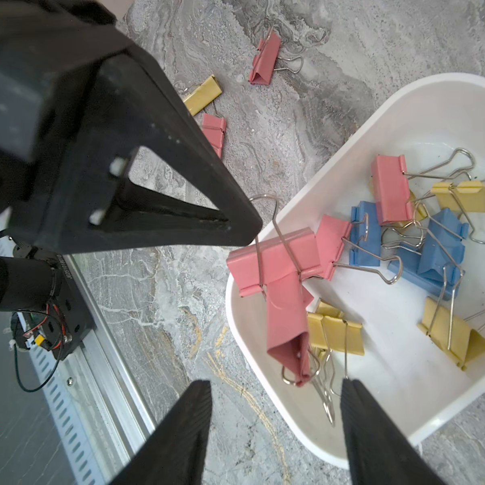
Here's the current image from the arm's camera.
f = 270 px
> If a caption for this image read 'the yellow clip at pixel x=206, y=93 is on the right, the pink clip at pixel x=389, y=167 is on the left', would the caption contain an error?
yes
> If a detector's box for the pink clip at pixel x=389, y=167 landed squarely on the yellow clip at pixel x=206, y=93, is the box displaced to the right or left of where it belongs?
left
